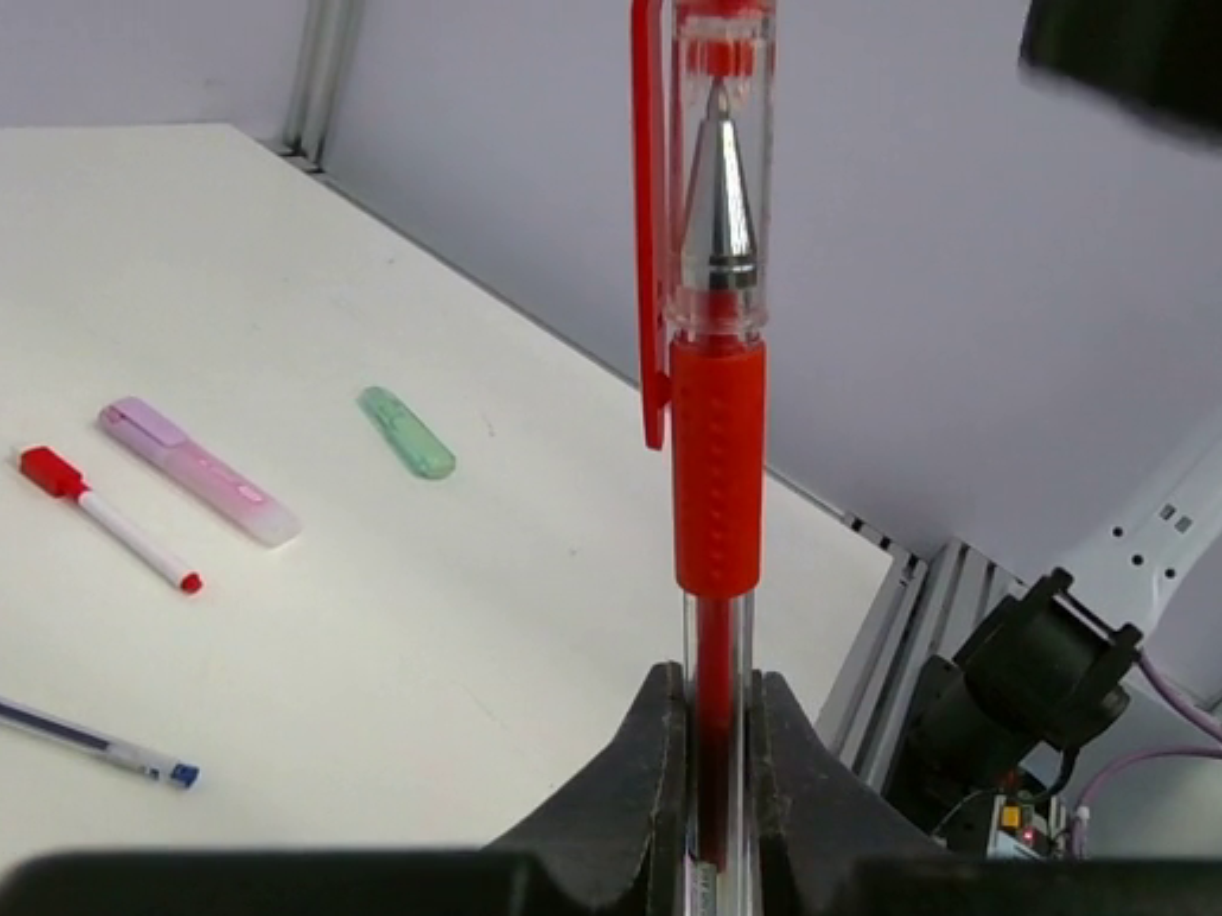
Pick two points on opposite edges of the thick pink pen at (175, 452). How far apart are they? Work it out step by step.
Actual size ≈ 11.6 cm
Endpoints: (110, 406), (292, 535)
Size in the image = √((292 − 110)² + (535 − 406)²) = 223 px
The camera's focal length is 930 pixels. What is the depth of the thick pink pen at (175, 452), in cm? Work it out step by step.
Distance from the camera = focal length × actual size ÷ size in the image = 930 × 11.6 ÷ 223 = 48.4 cm
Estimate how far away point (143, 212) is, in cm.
65.4
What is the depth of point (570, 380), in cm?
75.6
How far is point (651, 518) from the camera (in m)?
0.66
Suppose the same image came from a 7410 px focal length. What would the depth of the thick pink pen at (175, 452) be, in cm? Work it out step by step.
Distance from the camera = focal length × actual size ÷ size in the image = 7410 × 11.6 ÷ 223 = 385.5 cm
